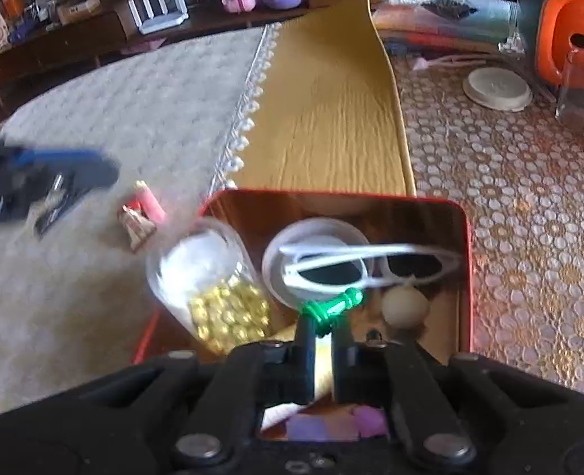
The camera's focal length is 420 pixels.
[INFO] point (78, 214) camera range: 43cm
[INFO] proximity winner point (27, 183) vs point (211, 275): point (27, 183)
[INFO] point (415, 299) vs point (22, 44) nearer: point (415, 299)
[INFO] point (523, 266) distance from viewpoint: 29cm
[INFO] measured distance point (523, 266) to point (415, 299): 11cm
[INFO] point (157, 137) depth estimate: 49cm
